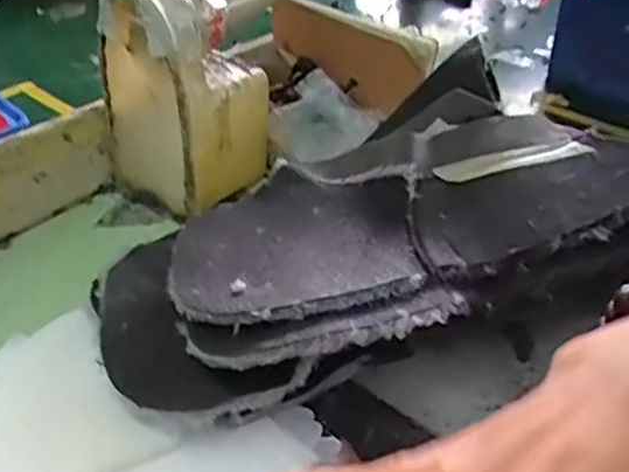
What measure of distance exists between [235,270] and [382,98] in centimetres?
28.7

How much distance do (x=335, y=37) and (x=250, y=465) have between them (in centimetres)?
43.1

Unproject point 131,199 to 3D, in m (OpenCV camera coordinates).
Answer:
(-0.178, -0.036, 0.689)

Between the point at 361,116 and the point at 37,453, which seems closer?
the point at 37,453

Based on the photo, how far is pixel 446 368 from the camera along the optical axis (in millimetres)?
490

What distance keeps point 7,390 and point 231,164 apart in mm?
298

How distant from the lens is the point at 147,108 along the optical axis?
2.078 ft

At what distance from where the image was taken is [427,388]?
0.482 m

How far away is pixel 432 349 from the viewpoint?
0.500m

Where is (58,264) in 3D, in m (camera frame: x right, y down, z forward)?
(-0.221, 0.025, 0.612)

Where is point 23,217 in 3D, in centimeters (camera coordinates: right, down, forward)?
(-26.9, -1.7, 65.5)

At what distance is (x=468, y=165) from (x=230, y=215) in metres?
0.183

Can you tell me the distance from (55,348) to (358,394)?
212mm

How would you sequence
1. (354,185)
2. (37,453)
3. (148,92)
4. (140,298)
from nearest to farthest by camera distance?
(37,453)
(140,298)
(354,185)
(148,92)

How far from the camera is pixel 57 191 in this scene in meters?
0.673

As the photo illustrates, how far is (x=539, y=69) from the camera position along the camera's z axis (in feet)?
7.845

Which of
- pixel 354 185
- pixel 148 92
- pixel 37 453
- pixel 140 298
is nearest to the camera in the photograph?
pixel 37 453

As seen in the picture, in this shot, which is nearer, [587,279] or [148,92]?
[587,279]

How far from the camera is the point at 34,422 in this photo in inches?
17.32

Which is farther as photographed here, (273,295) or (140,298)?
(140,298)

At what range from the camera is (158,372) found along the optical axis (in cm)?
43.8

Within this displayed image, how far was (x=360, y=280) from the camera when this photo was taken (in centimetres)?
43.8

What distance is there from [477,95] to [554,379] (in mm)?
437
